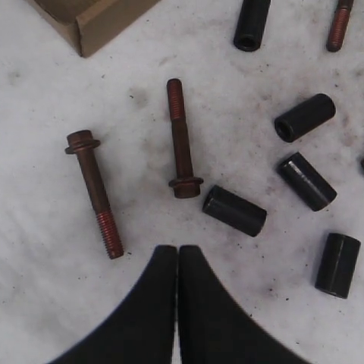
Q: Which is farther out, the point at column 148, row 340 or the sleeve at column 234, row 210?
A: The sleeve at column 234, row 210, I'd say.
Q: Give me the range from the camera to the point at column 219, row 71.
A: The point at column 219, row 71 sits about 10 in away.
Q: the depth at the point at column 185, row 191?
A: Somewhere near 8 in.
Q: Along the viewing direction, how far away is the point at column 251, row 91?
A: The camera is 10 in from the point at column 251, row 91.
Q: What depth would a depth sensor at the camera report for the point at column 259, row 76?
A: The camera is 10 in from the point at column 259, row 76.
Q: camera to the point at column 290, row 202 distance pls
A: I'd estimate 9 in.
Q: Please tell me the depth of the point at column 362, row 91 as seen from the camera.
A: Somewhere near 10 in.
